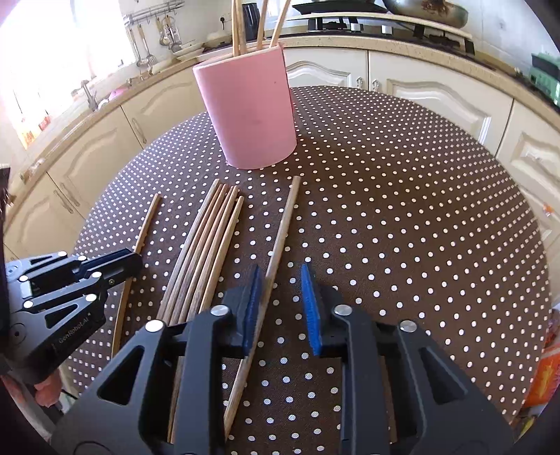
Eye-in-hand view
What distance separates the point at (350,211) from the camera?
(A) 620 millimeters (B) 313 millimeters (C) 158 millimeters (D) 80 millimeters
(C) 158 millimeters
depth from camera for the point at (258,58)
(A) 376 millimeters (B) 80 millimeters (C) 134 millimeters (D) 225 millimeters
(C) 134 millimeters
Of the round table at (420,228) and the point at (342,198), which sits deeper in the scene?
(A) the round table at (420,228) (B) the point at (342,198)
(B) the point at (342,198)
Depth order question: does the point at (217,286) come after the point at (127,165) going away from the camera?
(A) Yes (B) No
(B) No
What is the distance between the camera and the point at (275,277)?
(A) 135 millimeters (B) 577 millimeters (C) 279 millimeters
(A) 135 millimeters
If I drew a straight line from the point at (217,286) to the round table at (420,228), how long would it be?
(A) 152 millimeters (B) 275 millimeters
(A) 152 millimeters
